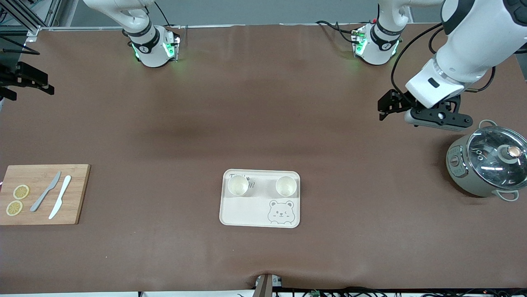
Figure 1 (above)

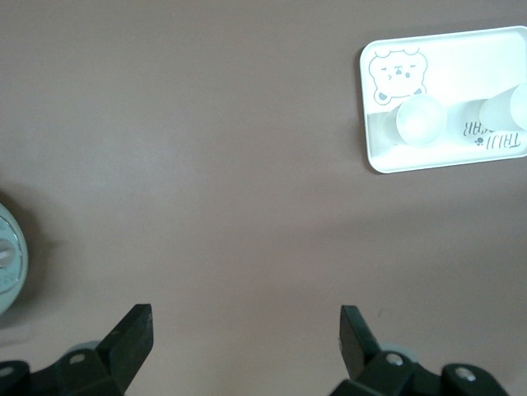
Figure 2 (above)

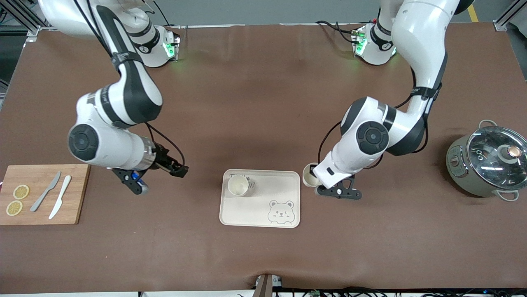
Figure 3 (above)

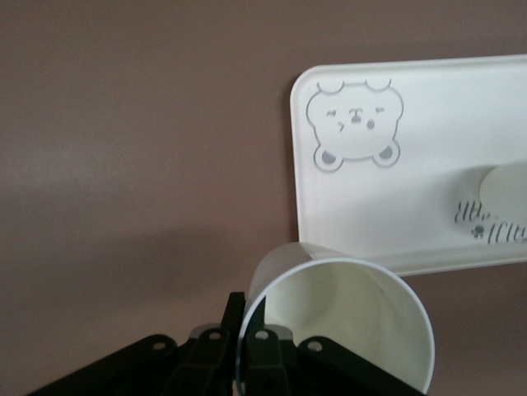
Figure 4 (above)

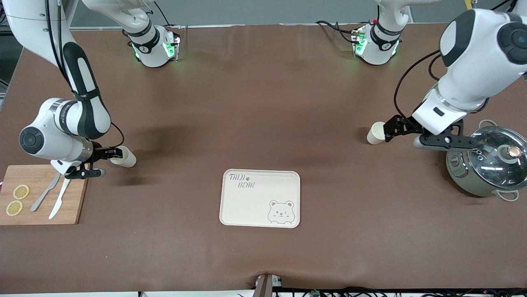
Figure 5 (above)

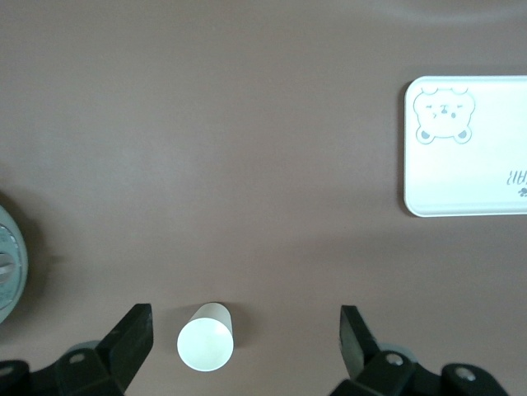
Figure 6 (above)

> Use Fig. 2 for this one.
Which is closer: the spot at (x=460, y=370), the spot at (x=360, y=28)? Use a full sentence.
The spot at (x=460, y=370) and the spot at (x=360, y=28) differ in depth, and the closer of them is the spot at (x=460, y=370).
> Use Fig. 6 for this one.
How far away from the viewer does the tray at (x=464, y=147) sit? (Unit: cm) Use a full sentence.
In camera coordinates, the tray at (x=464, y=147) has a depth of 51.5cm.
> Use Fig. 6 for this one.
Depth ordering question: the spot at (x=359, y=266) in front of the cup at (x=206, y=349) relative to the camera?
No.
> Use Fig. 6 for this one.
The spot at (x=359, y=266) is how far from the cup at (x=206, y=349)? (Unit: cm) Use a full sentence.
A straight line from the cup at (x=206, y=349) to the spot at (x=359, y=266) would be 26.8cm long.
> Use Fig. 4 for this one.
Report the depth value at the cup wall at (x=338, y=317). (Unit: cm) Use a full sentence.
Seen from the camera, the cup wall at (x=338, y=317) lies at a depth of 19.9cm.
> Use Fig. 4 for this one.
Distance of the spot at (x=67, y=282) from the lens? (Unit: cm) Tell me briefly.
The spot at (x=67, y=282) is at a depth of 32.3cm.
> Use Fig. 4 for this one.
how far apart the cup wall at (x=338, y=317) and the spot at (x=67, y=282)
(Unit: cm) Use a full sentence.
Taking depth into account, the cup wall at (x=338, y=317) and the spot at (x=67, y=282) are 27.7cm apart.
